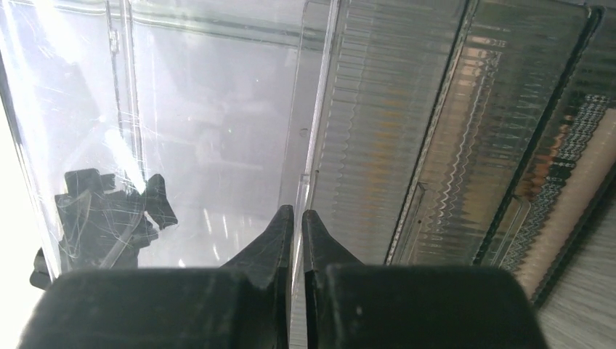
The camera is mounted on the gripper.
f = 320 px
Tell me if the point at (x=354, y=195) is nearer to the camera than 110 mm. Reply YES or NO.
NO

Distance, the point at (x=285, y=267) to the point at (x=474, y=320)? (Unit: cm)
about 5.6 cm

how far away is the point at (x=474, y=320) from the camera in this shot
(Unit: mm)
about 30 mm

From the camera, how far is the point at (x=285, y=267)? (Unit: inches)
about 3.2 in

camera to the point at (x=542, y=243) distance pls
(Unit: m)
about 0.178 m

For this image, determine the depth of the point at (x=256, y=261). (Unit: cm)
about 8.4 cm

